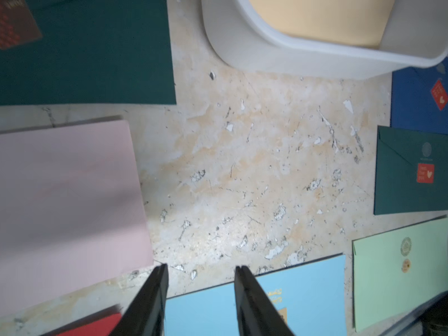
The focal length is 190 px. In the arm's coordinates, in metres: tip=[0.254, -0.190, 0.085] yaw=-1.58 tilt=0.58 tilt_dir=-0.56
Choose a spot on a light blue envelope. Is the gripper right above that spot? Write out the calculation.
Light blue envelope: pixel (307, 290)
Where the gripper would land: (177, 231)
Gap right in the picture ≈ 0.149 m
Gap up in the picture ≈ -0.078 m
Picture right, in the arm's axes = (cos(yaw), sin(yaw)) = (cos(-1.58), sin(-1.58)) = (-0.009, -1.000)
Picture up, in the arm's axes = (-sin(yaw), cos(yaw)) = (1.000, -0.009)
Move = gap right · picture right + gap up · picture up = 0.149 · (-0.009, -1.000) + (-0.078) · (1.000, -0.009) = (-0.079, -0.148) m
Goal = tip + move = (0.254, -0.190) + (-0.079, -0.148) = (0.175, -0.338) m
Distance to move = √((-0.079)² + (-0.148)²) = 0.168 m
Lined up (within 0.02 m)? 0.168 ≥ 0.02, so no
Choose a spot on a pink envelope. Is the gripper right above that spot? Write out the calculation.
Pink envelope: pixel (46, 188)
Where the gripper would land: (177, 231)
Gap right in the picture ≈ -0.095 m
Gap up in the picture ≈ 0.038 m
Picture right, in the arm's axes = (cos(yaw), sin(yaw)) = (cos(-1.58), sin(-1.58)) = (-0.009, -1.000)
Picture up, in the arm's axes = (-sin(yaw), cos(yaw)) = (1.000, -0.009)
Move = gap right · picture right + gap up · picture up = -0.095 · (-0.009, -1.000) + 0.038 · (1.000, -0.009) = (0.039, 0.095) m
Goal = tip + move = (0.254, -0.190) + (0.039, 0.095) = (0.293, -0.095) m
Distance to move = √(0.039² + 0.095²) = 0.103 m
Lined up (within 0.02 m)? 0.103 ≥ 0.02, so no
